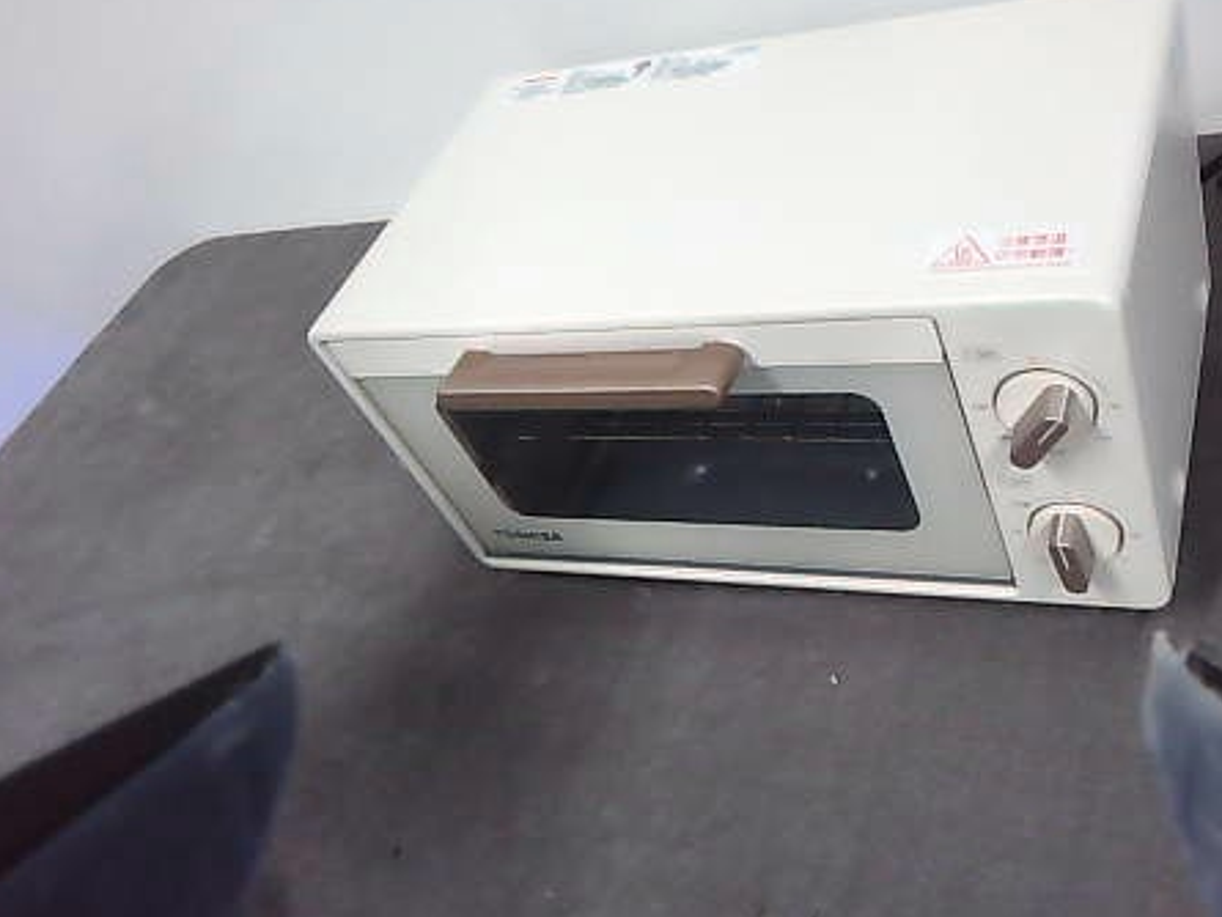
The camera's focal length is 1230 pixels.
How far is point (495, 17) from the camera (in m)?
0.851
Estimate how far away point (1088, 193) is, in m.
0.443
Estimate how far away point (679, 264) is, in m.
0.500
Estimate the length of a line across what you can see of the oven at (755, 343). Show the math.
Actual span ≈ 26.6 cm
Opposite edges: (740, 584), (776, 39)
Span in pixels = √((776 - 740)² + (584 - 39)²) = 546 px
